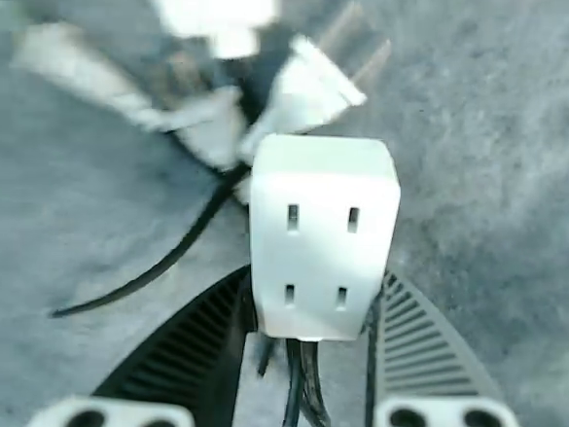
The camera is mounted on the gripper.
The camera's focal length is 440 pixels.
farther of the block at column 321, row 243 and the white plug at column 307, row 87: the white plug
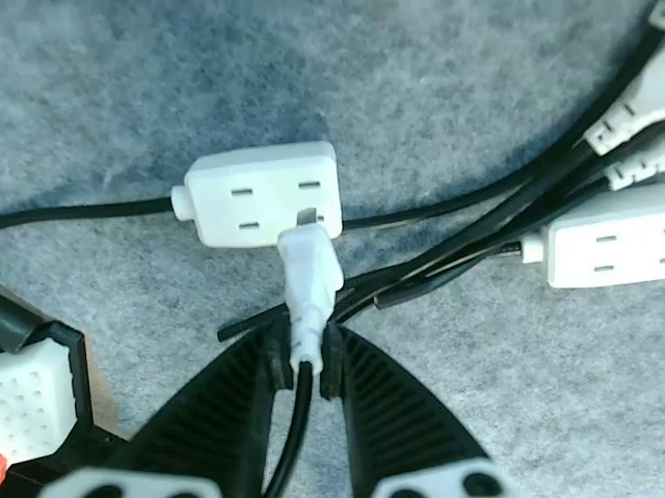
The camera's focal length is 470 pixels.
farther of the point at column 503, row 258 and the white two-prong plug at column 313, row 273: the point at column 503, row 258
